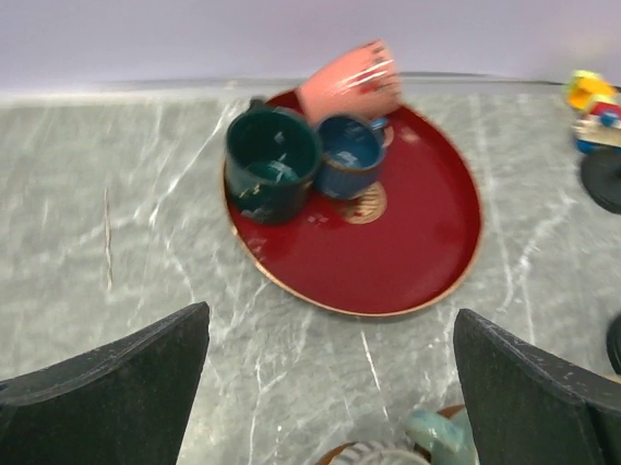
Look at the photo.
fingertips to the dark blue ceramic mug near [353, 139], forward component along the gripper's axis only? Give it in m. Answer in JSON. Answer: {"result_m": 0.326}
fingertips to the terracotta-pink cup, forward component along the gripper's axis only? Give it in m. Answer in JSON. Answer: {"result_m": 0.363}
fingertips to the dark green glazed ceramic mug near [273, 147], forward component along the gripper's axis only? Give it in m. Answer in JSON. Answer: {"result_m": 0.293}
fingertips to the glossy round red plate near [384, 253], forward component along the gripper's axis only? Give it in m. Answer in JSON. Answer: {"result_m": 0.231}
